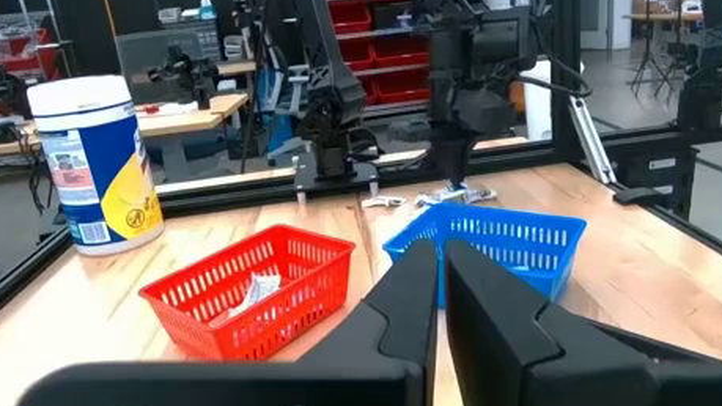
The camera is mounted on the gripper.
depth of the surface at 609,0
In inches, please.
~131.6in

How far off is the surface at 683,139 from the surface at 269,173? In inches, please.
~25.1in

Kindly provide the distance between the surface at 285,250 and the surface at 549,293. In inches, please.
~10.2in

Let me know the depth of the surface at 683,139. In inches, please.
~28.2in

